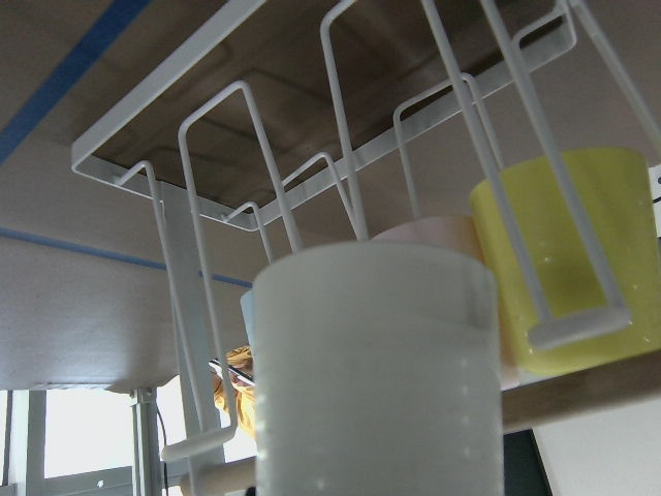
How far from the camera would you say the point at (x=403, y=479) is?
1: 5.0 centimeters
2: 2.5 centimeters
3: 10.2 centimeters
3: 10.2 centimeters
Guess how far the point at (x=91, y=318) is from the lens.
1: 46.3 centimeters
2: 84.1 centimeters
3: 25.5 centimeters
1: 46.3 centimeters
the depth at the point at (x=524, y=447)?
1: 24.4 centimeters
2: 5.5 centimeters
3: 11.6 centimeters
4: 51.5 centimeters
4: 51.5 centimeters
